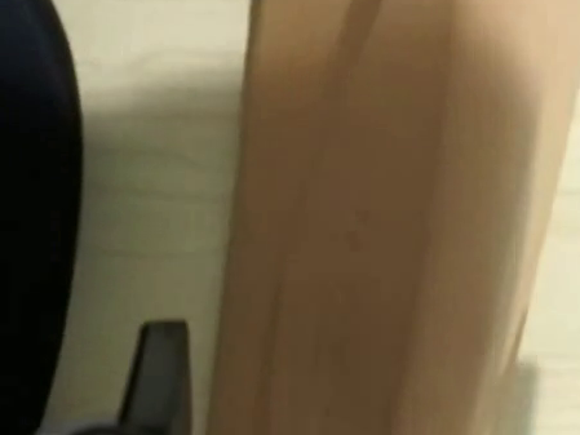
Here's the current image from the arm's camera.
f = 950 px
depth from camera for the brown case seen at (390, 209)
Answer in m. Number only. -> 0.161
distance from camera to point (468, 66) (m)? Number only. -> 0.147
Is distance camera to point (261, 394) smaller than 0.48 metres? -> yes
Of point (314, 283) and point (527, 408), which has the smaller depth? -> point (314, 283)
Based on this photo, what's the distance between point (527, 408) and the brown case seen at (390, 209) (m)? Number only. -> 0.102
